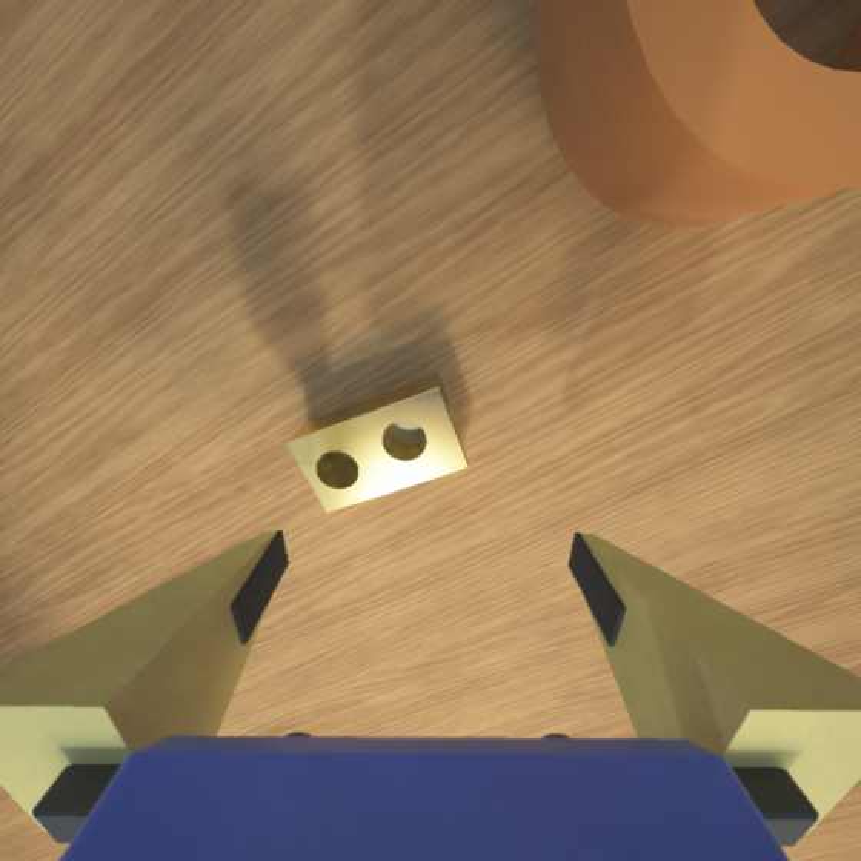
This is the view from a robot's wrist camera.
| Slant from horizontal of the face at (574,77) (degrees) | 90 |
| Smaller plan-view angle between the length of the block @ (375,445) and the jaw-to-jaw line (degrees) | 21 |
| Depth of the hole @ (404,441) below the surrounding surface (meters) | 0.012 |
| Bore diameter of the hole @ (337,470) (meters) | 0.017 |
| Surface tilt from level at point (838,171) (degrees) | 0 |
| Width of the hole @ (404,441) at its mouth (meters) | 0.017 |
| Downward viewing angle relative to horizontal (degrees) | 68 |
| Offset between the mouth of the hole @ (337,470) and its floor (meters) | 0.019 |
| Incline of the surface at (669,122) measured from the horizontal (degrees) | 90 |
